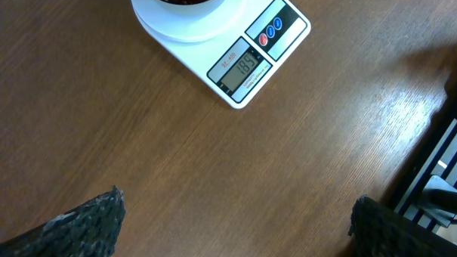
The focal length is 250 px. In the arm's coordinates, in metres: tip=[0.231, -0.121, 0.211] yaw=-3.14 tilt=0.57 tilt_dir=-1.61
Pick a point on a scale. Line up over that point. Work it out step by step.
Scale: pixel (232, 36)
Spot straight below the gripper: (237, 166)
Error right in the picture ≈ -0.008 m
Error up in the picture ≈ 0.162 m
Picture right, in the arm's axes = (cos(yaw), sin(yaw)) = (cos(-3.14), sin(-3.14)) = (-1.000, -0.002)
Picture up, in the arm's axes = (-sin(yaw), cos(yaw)) = (0.002, -1.000)
Move = error right × picture right + error up × picture up = -0.008 × (-1.000, -0.002) + 0.162 × (0.002, -1.000) = (0.008, -0.162) m
Goal = tip + move = (0.231, -0.121) + (0.008, -0.162) = (0.239, -0.283) m
Length of the move = √(0.008² + (-0.162)²) = 0.162 m
Lined up to begin with (within 0.02 m)? 0.162 ≥ 0.02, so no
